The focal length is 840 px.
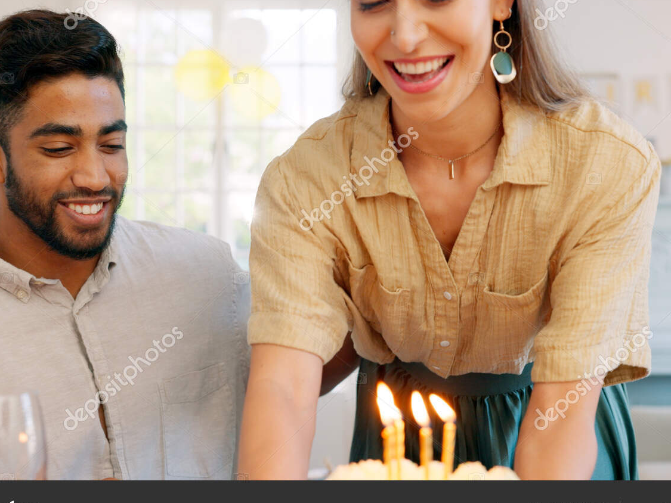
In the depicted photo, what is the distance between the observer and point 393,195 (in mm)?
1146

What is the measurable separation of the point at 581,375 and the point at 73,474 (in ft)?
2.44

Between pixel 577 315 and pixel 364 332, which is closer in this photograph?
pixel 577 315

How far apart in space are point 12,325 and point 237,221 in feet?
12.2

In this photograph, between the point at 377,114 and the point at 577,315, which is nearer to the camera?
the point at 577,315

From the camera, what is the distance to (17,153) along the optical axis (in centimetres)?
132

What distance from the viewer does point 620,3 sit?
4.89 meters

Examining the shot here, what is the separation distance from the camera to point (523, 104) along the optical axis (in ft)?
3.83

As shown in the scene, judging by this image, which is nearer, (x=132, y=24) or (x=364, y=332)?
(x=364, y=332)

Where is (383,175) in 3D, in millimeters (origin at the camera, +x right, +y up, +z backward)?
(65, 103, -1137)

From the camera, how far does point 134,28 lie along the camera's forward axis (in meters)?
4.98

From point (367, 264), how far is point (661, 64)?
4.29 metres

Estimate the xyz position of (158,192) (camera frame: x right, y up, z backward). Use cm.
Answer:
(-107, 36, -500)

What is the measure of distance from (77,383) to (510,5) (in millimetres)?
856

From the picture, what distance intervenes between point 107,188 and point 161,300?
228 mm

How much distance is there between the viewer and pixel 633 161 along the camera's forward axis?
105cm

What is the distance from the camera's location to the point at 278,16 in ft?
16.2

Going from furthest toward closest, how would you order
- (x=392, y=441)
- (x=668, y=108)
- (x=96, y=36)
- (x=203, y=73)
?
(x=668, y=108) > (x=203, y=73) > (x=96, y=36) > (x=392, y=441)

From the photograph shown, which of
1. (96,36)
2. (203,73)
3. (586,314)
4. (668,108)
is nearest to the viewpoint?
(586,314)

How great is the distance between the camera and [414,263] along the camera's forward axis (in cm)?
116

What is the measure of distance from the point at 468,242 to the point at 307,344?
0.27m

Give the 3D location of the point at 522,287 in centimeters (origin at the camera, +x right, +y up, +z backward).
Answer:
(26, -5, -116)

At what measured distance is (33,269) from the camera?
1.34 metres
